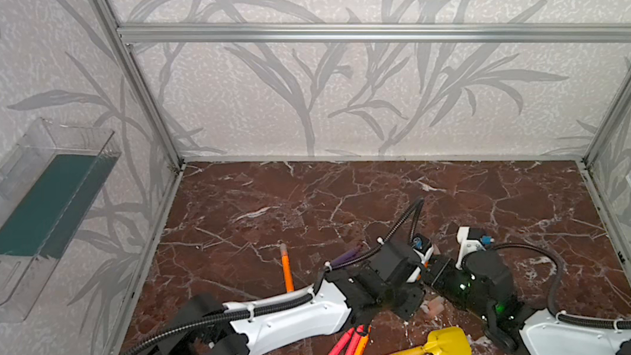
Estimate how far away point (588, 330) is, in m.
0.56
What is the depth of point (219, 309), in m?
0.48
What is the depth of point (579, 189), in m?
1.18
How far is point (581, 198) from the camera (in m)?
1.16
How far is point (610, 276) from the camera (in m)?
1.01
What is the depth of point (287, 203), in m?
1.15
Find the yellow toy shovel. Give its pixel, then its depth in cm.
(449, 344), 89.8 cm
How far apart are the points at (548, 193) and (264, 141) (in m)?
0.79
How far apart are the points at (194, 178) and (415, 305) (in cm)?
75.3
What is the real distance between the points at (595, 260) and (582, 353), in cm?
53.9
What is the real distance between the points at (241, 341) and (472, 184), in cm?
86.4
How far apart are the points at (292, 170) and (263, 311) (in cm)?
74.5
